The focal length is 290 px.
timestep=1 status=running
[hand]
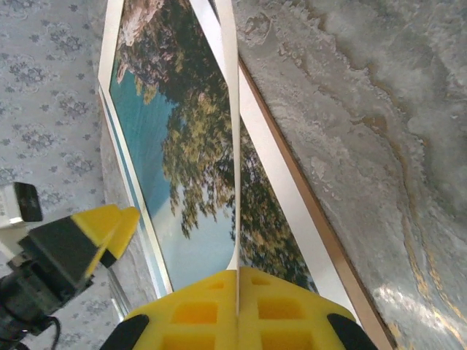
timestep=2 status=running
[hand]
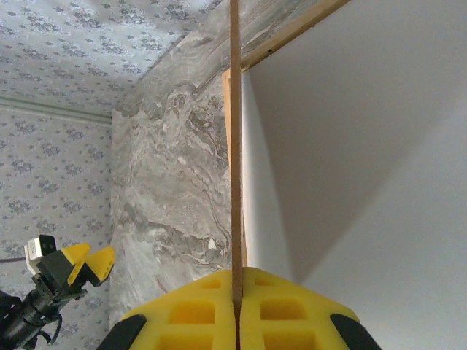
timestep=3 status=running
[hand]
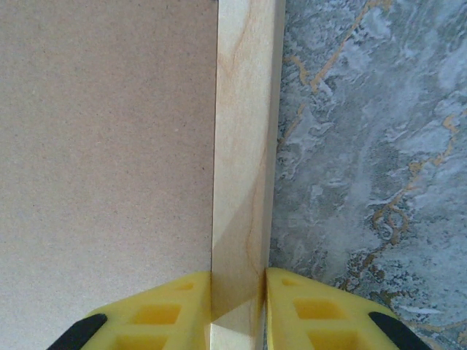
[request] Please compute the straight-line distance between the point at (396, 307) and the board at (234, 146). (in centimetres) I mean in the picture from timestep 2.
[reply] Straight line: 25.6 cm.
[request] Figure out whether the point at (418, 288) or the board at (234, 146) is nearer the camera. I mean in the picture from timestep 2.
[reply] The board at (234, 146) is closest.
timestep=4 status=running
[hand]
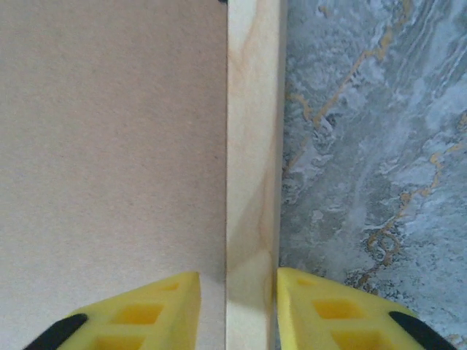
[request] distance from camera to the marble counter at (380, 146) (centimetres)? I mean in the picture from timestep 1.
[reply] Roughly 11.1 cm.
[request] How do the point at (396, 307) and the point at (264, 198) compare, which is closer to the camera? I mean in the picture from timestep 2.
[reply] the point at (396, 307)
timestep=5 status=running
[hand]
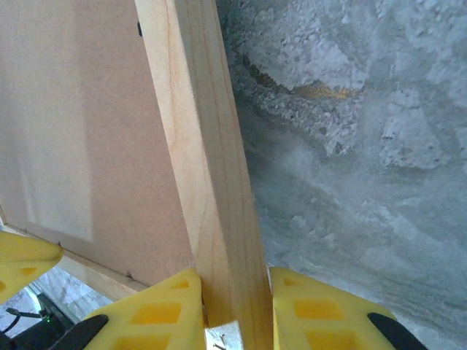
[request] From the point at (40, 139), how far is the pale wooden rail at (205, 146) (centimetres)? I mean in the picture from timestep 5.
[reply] Around 17.9 cm.
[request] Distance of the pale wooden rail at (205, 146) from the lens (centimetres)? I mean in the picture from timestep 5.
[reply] I'd say 7.1 cm.
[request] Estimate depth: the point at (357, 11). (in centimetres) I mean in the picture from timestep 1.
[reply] 11.1 cm, roughly.
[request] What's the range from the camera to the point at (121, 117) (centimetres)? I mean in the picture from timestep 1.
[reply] 38.3 cm.
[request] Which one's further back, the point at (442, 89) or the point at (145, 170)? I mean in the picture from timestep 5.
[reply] The point at (145, 170), it's more distant.
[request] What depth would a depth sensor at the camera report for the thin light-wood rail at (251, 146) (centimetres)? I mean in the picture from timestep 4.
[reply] About 8.6 cm from the camera.
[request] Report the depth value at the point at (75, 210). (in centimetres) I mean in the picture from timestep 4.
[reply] It's 12.1 cm away.
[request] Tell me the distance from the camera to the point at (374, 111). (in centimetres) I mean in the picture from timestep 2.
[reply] 27.6 cm, roughly.
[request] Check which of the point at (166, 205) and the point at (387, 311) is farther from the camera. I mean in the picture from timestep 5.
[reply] The point at (166, 205) is farther.
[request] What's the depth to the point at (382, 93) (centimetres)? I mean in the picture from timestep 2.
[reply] Close to 27.0 cm.
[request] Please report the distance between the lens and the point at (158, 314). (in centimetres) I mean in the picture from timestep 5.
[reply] Close to 7.1 cm.
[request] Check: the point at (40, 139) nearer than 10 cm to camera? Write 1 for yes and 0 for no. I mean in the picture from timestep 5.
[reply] 0
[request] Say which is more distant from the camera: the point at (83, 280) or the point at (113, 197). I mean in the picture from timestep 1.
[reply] Looks like the point at (113, 197).
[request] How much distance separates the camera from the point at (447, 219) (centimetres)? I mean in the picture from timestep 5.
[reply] Around 7.1 cm.
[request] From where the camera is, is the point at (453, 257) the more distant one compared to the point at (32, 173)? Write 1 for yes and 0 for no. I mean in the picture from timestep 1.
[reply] 0
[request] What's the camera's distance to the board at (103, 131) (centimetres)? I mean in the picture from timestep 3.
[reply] Approximately 10.9 cm.
